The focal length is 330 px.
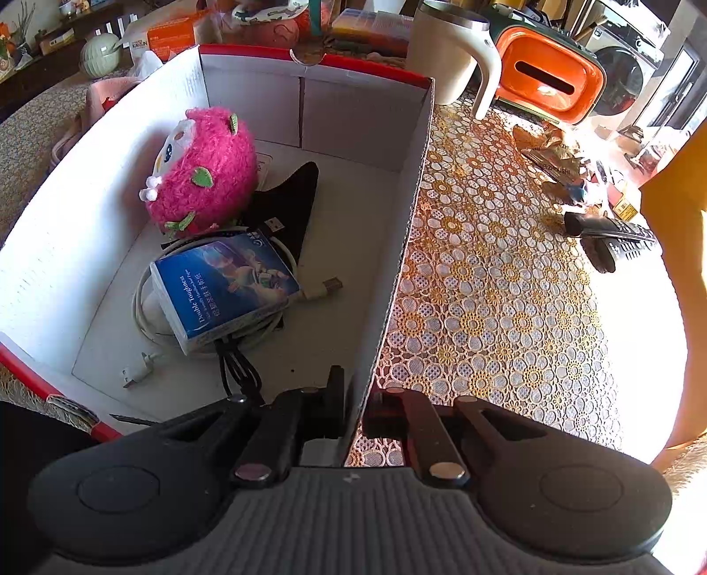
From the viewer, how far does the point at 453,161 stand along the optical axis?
0.311 m

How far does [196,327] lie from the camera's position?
14.6cm

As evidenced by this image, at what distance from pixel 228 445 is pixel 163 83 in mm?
262

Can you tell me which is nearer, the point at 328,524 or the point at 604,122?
the point at 328,524

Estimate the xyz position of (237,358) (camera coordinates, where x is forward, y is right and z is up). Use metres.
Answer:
(0.183, -0.068, -0.037)

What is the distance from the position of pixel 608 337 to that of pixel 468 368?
0.543ft

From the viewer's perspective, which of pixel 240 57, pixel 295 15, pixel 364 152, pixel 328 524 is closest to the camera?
pixel 328 524

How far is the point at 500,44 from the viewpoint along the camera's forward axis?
0.963 ft

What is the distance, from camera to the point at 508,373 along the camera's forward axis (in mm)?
221

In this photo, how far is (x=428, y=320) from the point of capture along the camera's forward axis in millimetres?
233

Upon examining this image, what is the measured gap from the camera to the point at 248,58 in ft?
0.663

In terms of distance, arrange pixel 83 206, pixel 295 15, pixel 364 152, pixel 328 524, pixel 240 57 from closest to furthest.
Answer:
pixel 328 524, pixel 83 206, pixel 240 57, pixel 364 152, pixel 295 15

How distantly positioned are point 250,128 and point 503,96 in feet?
1.118

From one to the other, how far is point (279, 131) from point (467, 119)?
0.786 feet

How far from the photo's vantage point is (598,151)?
1.064 feet

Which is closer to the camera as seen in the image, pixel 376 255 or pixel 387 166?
pixel 376 255

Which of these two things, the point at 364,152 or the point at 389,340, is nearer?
the point at 389,340

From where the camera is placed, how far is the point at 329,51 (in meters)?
0.405

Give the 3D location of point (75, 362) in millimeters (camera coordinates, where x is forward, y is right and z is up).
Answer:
(173, -202, -49)

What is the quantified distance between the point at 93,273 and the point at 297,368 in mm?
162

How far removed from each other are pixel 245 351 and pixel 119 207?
0.144m

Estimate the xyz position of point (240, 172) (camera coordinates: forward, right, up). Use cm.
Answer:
(19.1, -7.2, 7.8)

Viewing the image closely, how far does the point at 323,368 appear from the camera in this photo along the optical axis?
0.203 m
